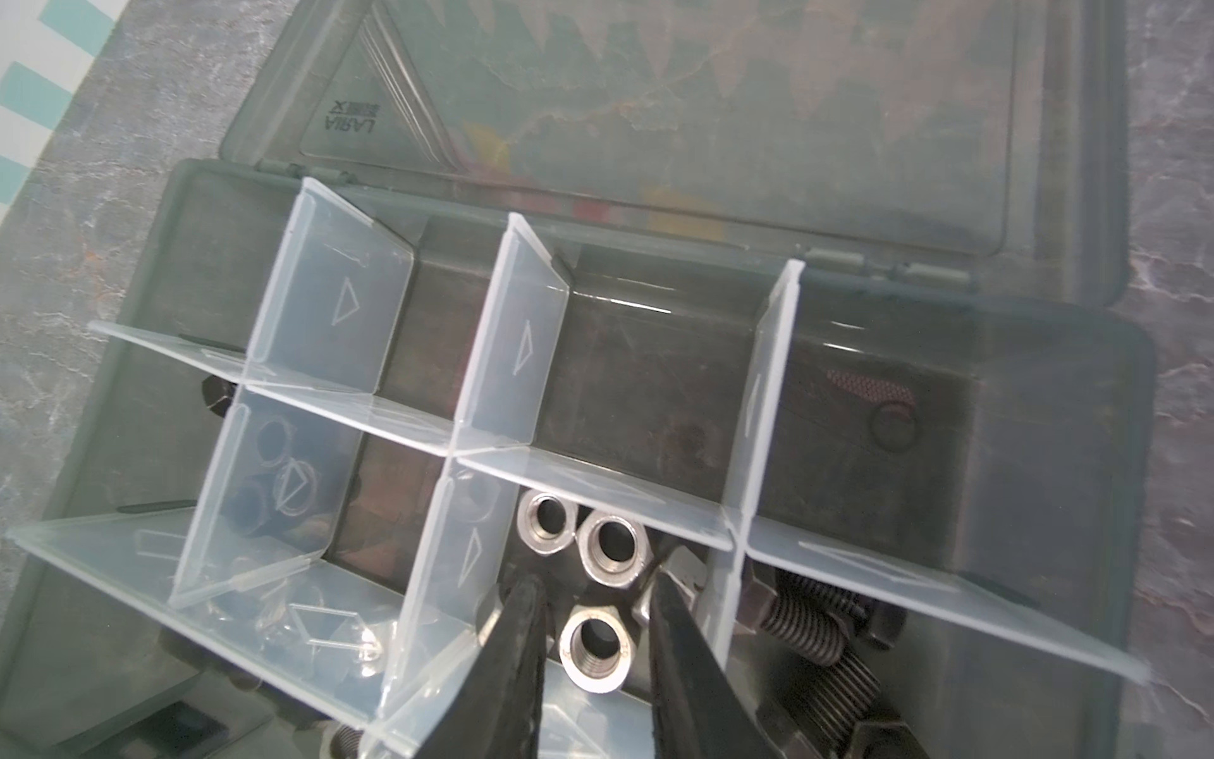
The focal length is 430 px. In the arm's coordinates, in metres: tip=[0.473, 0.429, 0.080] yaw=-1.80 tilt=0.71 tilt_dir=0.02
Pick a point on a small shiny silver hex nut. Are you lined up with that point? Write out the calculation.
Small shiny silver hex nut: pixel (689, 573)
Going straight down, the gripper lands at: (623, 559)
Gap right in the image ≈ 0.021 m
Gap up in the image ≈ -0.002 m
Image right, in the arm's axes = (cos(yaw), sin(yaw)) = (cos(-1.80), sin(-1.80)) = (-0.227, -0.974)
Image up, in the arm's axes = (-sin(yaw), cos(yaw)) = (0.974, -0.227)
Move = gap right × image right + gap up × image up = 0.021 × (-0.227, -0.974) + (-0.002) × (0.974, -0.227) = (-0.007, -0.020) m
Target = tip + move = (0.473, 0.429) + (-0.007, -0.020) = (0.466, 0.409) m
Length of the move = √((-0.007)² + (-0.020)²) = 0.021 m
Lined up (within 0.02 m)? 0.021 ≥ 0.02, so no
